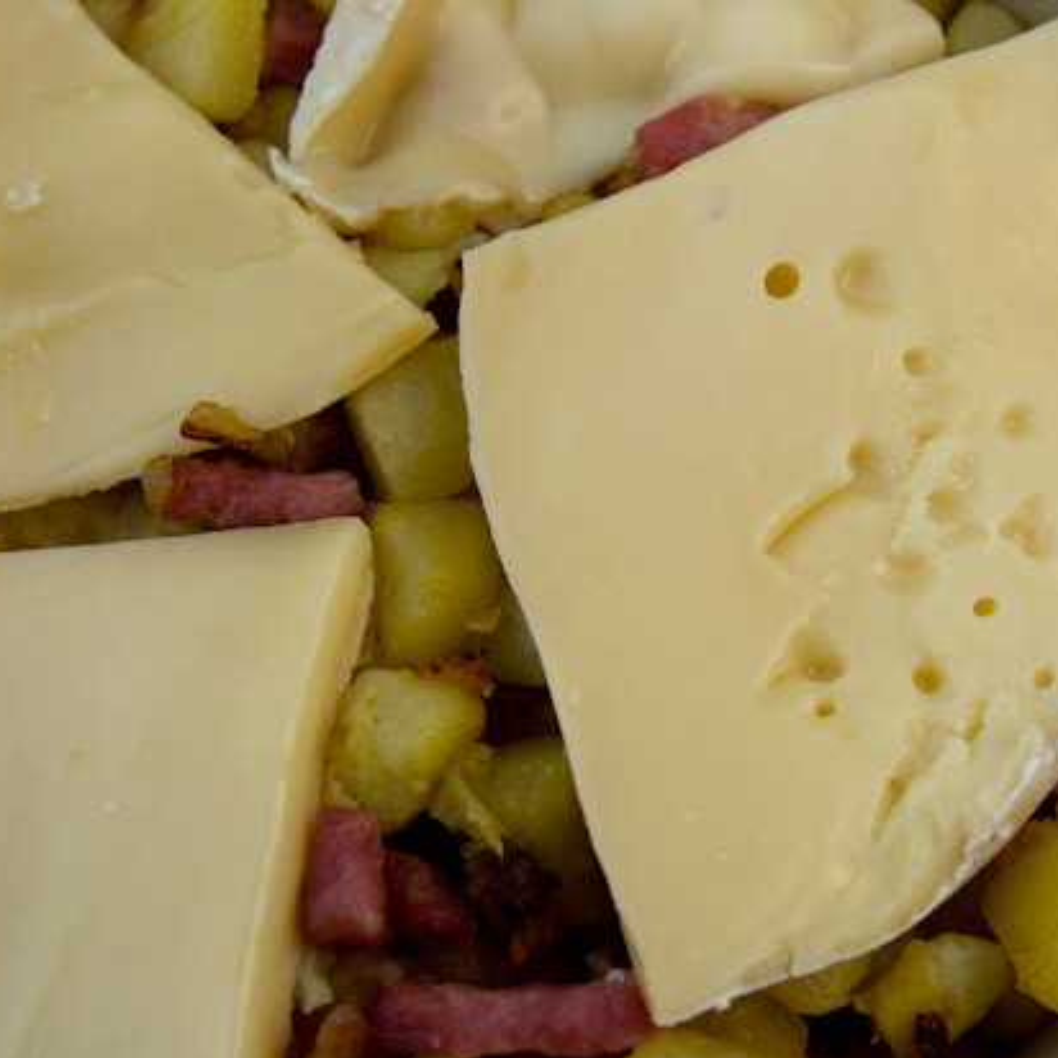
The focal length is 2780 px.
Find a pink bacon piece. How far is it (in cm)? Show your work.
Position in the image: (512, 1018)
Endpoints: (373, 1023), (650, 1018)
Size in the image = √((650 - 373)² + (1023 - 1018)²) = 277 px
Real size ≈ 2.8 cm
Distance = focal length × real size / size in the image = 2780 × 2.8 / 277 = 28.1 cm
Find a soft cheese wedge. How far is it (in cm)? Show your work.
Position in the image: (830, 496)
Endpoints: (692, 1013), (946, 65)
Size in the image = √((946 - 692)² + (1013 - 65)²) = 981 px
Real size ≈ 10.3 cm
Distance = focal length × real size / size in the image = 2780 × 10.3 / 981 = 29.2 cm
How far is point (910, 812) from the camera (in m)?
0.282
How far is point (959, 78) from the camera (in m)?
0.306
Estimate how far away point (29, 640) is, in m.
0.288
